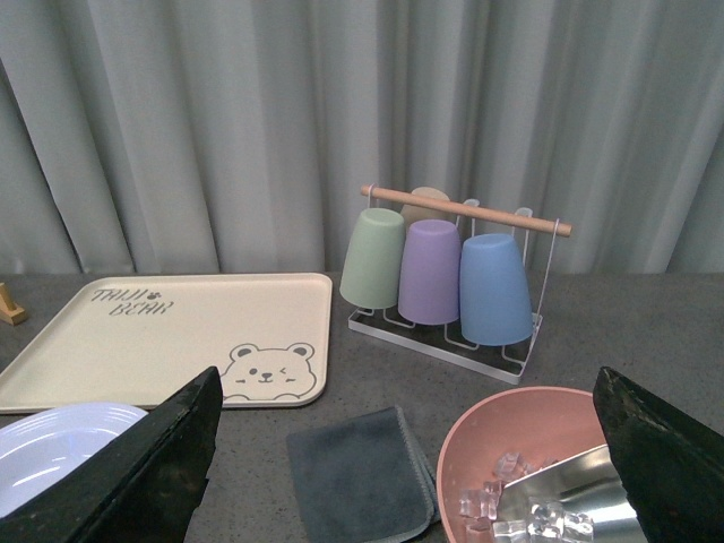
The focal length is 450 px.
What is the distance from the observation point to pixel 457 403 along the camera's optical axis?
49.8 centimetres

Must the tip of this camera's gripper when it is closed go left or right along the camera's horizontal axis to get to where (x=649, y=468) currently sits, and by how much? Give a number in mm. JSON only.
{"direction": "right", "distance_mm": 45}

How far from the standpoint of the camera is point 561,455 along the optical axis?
387mm

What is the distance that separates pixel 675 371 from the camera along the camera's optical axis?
1.765 feet

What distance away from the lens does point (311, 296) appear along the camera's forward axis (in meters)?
0.687

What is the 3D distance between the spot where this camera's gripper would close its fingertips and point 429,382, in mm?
443

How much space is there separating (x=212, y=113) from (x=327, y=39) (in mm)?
190

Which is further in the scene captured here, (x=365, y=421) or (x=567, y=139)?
(x=567, y=139)

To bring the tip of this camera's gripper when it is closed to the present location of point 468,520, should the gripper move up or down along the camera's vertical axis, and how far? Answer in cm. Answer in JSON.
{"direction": "down", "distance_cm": 16.5}

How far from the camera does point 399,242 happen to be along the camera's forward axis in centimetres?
53.1

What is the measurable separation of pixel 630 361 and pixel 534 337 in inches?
4.64

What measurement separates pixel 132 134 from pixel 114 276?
24.7 centimetres

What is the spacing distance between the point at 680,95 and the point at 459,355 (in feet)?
1.612

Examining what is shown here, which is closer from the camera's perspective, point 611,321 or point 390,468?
point 390,468

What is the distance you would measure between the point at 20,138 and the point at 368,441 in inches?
25.05

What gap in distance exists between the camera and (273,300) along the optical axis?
2.236ft

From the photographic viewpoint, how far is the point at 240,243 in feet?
2.411

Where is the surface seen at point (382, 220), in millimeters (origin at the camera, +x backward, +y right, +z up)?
(-530, 24, 67)

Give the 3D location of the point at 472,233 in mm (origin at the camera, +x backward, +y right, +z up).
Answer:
(-528, 128, 51)

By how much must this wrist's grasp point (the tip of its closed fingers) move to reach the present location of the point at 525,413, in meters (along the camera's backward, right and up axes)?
(-0.282, 0.131, -0.094)

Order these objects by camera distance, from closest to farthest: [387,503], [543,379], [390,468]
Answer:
[387,503] < [390,468] < [543,379]

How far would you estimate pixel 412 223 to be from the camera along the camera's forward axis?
1.843ft

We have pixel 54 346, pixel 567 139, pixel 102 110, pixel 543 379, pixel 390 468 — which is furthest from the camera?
pixel 567 139

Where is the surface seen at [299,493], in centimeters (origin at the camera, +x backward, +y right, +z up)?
(-40.1, -5.7, -19.4)

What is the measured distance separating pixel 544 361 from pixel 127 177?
25.56 inches

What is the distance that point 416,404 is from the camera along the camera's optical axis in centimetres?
49.7

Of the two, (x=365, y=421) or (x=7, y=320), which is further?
(x=7, y=320)
